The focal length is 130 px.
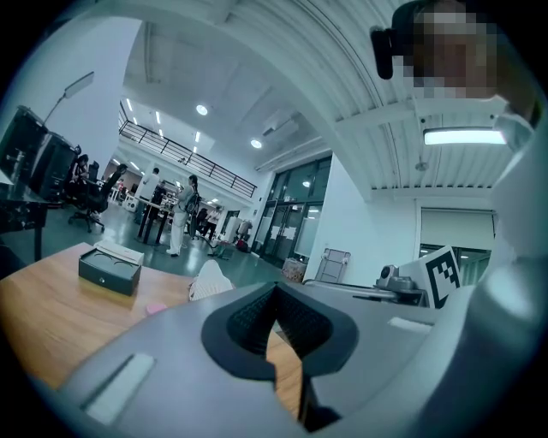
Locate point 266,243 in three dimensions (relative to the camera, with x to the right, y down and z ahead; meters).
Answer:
(-0.266, 0.990, 5.078)

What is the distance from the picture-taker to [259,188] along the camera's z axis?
21.130 feet

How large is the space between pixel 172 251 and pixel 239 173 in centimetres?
534.8

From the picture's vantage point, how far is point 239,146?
5877mm

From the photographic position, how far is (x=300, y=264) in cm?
326.6

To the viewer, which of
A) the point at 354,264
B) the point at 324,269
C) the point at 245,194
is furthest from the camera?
the point at 245,194

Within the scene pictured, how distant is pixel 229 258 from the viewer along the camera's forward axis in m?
3.359

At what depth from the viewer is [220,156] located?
19.139 ft

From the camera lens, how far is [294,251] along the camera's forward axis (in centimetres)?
406.4

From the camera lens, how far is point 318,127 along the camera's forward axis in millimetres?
1366

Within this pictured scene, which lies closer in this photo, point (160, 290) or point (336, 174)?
point (160, 290)

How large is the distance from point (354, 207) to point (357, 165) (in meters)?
1.238

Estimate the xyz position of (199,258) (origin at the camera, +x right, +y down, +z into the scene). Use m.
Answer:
(-1.534, 0.843, 2.429)

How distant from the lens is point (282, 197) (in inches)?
212.55

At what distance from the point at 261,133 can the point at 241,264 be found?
5.146m

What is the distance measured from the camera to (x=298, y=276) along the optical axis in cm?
317.5

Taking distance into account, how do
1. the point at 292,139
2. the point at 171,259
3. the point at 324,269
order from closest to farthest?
the point at 171,259, the point at 324,269, the point at 292,139

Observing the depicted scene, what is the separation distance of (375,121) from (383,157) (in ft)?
2.642

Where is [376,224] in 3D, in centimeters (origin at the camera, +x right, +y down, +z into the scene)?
(215.2, 12.5, 229.0)

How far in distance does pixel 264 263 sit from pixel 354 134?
4.107 m

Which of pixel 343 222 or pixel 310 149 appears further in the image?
pixel 310 149

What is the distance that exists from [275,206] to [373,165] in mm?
3952
